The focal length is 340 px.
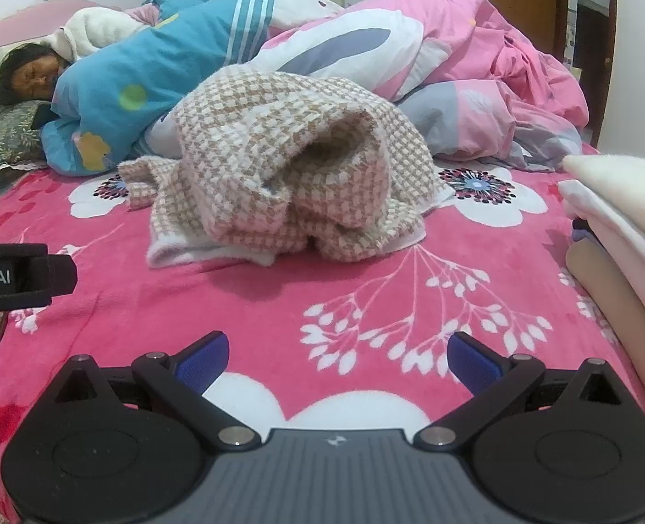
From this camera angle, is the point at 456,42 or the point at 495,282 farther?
the point at 456,42

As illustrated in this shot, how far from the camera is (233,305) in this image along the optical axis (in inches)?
10.28

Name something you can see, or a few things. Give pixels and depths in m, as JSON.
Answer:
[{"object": "heaped quilts", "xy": [422, 51], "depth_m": 0.486}, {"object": "crumpled garment", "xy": [284, 167], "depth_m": 0.263}]

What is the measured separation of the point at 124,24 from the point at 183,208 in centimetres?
74.1

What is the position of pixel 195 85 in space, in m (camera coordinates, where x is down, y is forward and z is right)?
(-0.298, 0.502, -0.217)

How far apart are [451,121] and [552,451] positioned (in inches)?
20.11

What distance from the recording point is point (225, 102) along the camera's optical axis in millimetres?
292

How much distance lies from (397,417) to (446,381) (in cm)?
4.2

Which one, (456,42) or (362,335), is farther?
(456,42)

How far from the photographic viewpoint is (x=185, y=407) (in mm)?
67

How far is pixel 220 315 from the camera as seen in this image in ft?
0.830

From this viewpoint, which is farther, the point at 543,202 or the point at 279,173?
the point at 543,202

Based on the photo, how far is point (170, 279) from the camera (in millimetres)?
286

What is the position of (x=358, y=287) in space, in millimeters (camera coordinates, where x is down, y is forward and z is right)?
(20, 272, 28)

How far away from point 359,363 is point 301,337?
0.148ft

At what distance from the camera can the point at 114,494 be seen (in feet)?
0.125

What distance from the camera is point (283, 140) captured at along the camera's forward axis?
246 mm

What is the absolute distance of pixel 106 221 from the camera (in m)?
0.386
